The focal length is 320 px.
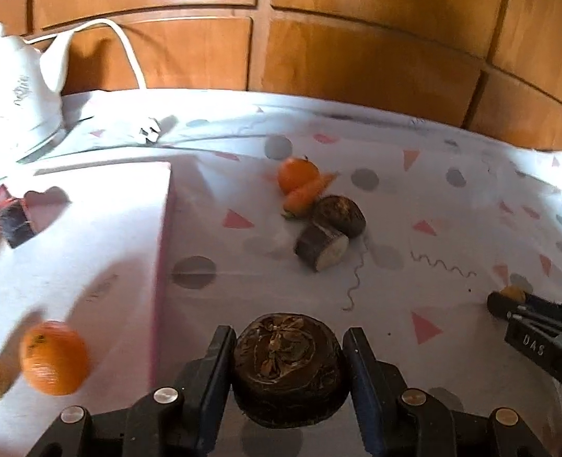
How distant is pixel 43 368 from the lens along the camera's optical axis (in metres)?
0.11

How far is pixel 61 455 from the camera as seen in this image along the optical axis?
0.05 metres

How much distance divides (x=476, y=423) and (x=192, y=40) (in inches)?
19.46

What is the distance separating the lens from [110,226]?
0.755ft

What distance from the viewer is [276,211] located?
0.27 m

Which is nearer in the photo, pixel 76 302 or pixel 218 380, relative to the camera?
pixel 218 380

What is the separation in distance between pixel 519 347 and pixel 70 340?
25.5 centimetres

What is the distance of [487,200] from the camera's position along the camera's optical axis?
0.36 meters

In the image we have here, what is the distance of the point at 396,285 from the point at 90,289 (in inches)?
8.60

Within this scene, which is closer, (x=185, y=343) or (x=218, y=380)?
(x=218, y=380)

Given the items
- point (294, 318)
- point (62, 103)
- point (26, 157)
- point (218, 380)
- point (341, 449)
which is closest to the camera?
point (218, 380)

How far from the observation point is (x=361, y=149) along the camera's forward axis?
0.35 meters

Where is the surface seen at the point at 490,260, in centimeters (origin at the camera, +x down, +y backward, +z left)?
(2.9, -26.9, -20.8)

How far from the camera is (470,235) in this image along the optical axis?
29.6cm

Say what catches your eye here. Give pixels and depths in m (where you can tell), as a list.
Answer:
- carrot [309, 194]: 0.267 m
- orange tangerine [54, 359]: 0.114 m
- white teapot [12, 94]
- dark round root [290, 369]: 0.092 m
- pink-edged white tray [163, 251]: 0.213 m

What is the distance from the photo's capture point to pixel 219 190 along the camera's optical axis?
0.927 ft

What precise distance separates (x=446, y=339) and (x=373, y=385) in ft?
0.49

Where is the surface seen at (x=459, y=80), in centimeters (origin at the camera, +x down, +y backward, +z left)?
(-25.7, -44.1, -30.0)
